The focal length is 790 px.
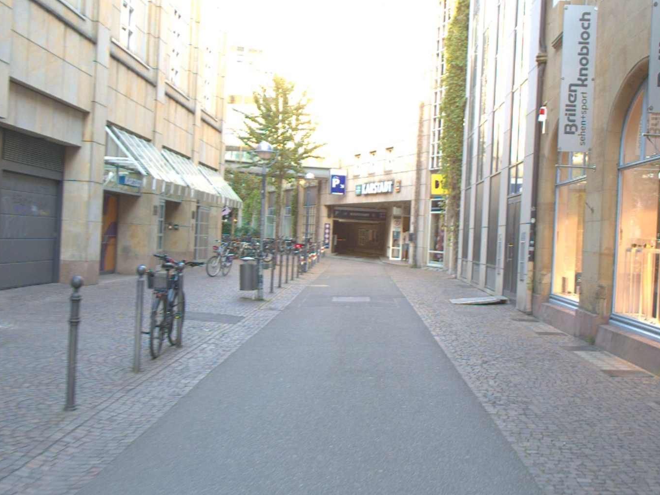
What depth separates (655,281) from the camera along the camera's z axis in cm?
1112

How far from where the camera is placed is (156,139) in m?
23.6

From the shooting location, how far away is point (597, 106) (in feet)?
40.4

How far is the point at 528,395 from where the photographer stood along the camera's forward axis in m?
7.82

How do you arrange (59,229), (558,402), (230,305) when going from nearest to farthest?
(558,402)
(230,305)
(59,229)

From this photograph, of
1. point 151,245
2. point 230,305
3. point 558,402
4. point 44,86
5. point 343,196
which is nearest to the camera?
point 558,402

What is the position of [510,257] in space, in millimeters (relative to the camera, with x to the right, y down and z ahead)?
(4188, 231, 18339)

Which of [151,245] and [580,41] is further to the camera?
[151,245]

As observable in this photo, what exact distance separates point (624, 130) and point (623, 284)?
84.4 inches

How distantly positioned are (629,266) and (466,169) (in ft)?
55.9

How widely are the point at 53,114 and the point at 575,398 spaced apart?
12780mm

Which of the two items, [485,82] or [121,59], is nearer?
[121,59]

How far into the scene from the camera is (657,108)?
826cm

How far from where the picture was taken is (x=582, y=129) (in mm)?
12032

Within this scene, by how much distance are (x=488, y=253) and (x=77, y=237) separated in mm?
11088

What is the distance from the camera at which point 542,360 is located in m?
10.0

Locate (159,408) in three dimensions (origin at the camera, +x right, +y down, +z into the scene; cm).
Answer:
(-148, 133, 685)

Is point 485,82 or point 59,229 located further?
point 485,82

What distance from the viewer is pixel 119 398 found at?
7087 millimetres

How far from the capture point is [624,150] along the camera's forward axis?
11.6 metres

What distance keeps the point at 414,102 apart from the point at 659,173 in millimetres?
29203

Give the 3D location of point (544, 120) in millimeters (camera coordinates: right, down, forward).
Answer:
(4256, -2418, 15740)

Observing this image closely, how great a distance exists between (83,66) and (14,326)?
8349 mm
